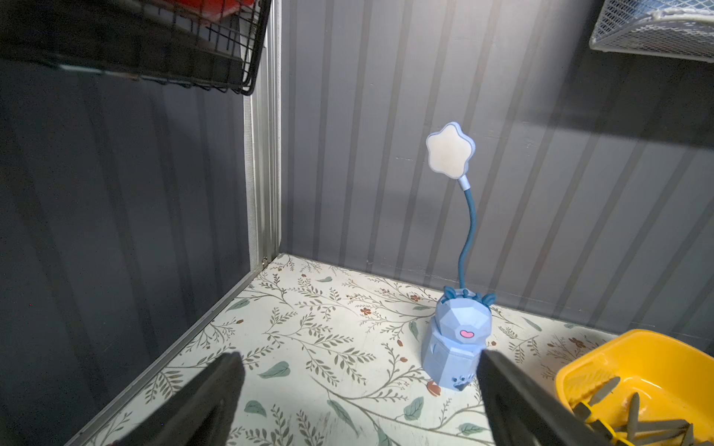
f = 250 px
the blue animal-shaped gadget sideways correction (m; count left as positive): -0.103
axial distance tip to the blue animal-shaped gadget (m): 0.116
